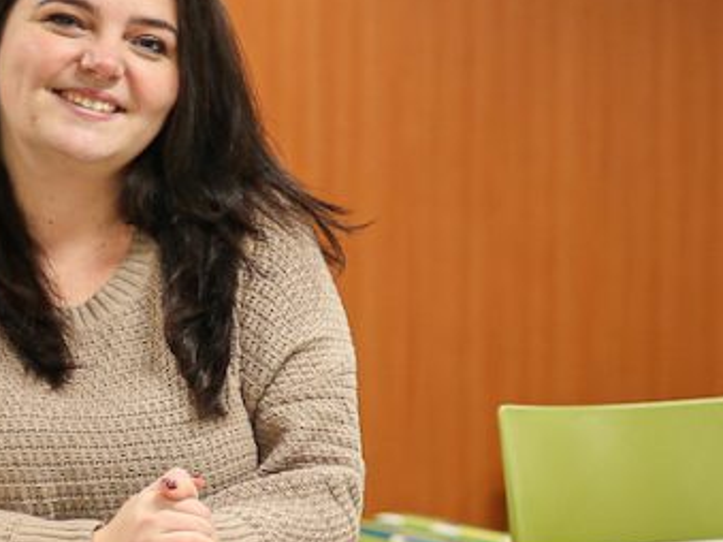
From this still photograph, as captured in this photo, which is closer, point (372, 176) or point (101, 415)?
point (101, 415)

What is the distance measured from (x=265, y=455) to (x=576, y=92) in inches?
124

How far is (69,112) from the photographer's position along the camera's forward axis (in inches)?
83.2

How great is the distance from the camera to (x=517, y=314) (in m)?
5.03

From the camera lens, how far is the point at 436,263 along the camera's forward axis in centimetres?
492

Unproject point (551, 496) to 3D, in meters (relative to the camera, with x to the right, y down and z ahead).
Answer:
(0.26, 0.30, 2.57)

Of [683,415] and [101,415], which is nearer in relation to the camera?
[101,415]

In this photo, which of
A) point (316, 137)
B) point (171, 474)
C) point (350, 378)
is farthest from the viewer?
point (316, 137)

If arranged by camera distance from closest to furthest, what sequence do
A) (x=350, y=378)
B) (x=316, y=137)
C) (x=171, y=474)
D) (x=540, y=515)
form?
(x=171, y=474), (x=350, y=378), (x=540, y=515), (x=316, y=137)

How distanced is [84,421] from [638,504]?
96 centimetres

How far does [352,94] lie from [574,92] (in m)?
0.67

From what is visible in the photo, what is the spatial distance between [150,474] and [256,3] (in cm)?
281

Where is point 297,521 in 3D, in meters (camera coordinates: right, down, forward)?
(-0.06, 0.25, 1.93)

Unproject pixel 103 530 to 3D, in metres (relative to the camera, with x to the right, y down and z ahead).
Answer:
(-0.24, 0.24, 1.80)

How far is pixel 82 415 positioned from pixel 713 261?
358 cm

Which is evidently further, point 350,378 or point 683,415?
point 683,415

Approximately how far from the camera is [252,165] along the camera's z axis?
2261 mm

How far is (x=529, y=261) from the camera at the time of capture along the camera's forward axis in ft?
16.5

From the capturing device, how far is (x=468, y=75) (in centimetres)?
495

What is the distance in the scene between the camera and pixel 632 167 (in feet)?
17.0

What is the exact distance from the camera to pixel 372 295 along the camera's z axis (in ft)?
15.9

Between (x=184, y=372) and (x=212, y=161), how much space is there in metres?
0.32

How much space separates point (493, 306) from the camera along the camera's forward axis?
197 inches
